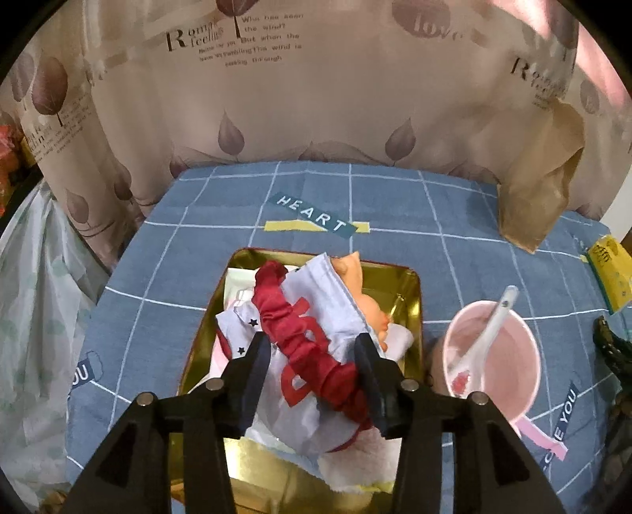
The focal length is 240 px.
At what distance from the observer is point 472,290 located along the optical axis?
24.1 centimetres

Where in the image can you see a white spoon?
(495, 325)

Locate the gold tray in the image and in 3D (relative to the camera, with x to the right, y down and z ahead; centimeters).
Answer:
[407, 284], at (8.9, 1.1, 21.5)

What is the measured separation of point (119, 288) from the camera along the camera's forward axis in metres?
0.252

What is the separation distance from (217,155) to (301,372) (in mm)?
432

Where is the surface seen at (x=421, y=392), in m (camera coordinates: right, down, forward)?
(0.038, 0.041, 0.070)

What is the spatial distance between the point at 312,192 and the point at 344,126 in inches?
5.10

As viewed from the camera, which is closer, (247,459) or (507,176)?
(247,459)

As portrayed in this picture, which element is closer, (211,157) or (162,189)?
(211,157)

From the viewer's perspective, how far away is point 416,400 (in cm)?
6.6

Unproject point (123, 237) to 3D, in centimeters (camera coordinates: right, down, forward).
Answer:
(-51.3, -9.6, 50.9)

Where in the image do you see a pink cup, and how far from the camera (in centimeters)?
(502, 356), 15.3 centimeters

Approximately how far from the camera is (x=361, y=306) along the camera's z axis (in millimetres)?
155

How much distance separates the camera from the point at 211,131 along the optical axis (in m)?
0.357

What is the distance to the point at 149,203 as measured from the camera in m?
0.433

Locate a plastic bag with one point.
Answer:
(35, 316)

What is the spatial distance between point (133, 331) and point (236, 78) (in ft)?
1.256

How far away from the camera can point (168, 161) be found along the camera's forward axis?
1.352ft

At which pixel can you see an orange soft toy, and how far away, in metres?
(370, 309), 0.158 metres

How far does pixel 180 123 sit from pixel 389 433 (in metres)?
0.505

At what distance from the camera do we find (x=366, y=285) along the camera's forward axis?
23.7 centimetres

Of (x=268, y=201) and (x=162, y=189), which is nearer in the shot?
(x=268, y=201)
